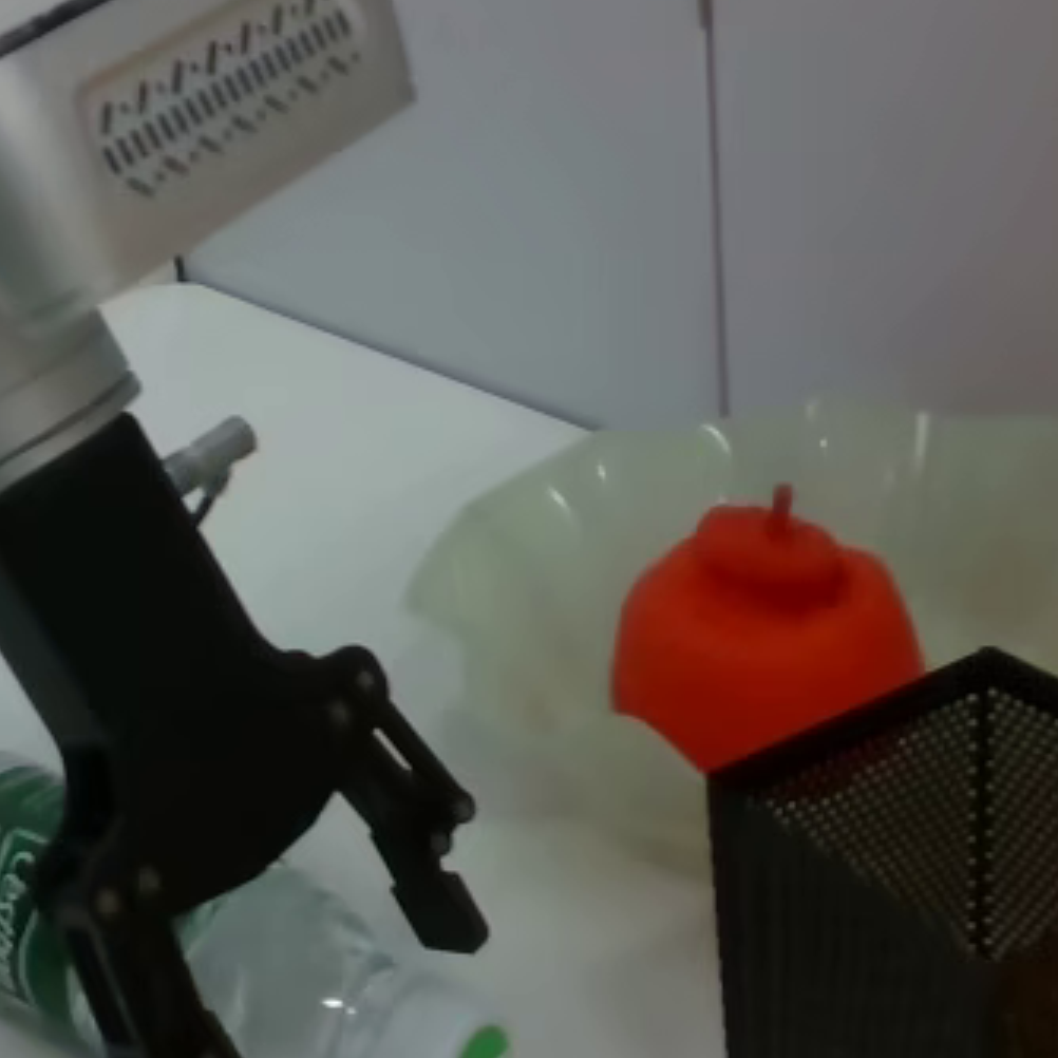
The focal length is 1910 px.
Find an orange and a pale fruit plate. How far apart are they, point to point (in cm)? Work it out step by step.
Orange: pixel (764, 644), depth ≈ 51.4 cm
Pale fruit plate: pixel (559, 562), depth ≈ 59.5 cm
Difference across the image ≈ 4.9 cm
Depth difference = 59.5 − 51.4 = 8.1 cm
Total distance = √(difference across the image² + depth difference²) = √(4.9² + 8.1²) = 9.5 cm
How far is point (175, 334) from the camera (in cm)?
95.0
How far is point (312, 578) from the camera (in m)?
0.696
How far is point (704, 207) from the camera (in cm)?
66.6
